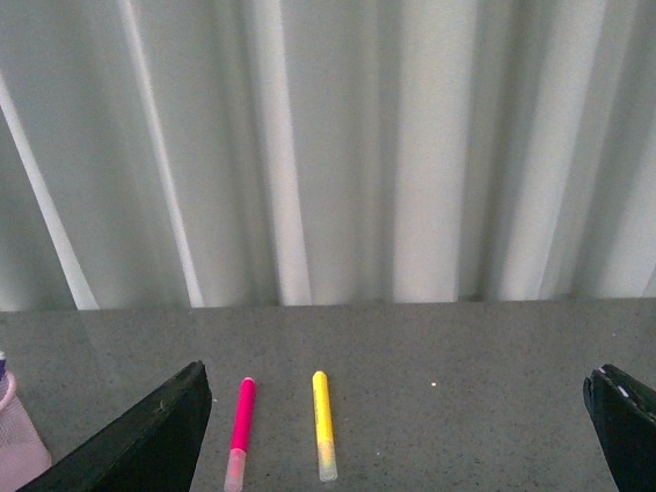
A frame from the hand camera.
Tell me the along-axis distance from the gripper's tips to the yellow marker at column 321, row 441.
Roughly 225 mm.
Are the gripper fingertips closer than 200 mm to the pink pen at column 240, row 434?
No.
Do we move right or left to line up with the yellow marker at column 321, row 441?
Left.
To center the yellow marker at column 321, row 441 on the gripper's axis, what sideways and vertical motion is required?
Left by 40 mm, down by 287 mm.
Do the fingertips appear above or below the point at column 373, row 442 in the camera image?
Above.
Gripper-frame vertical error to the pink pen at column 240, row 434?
Down by 287 mm.
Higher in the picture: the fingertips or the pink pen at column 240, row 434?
The fingertips.
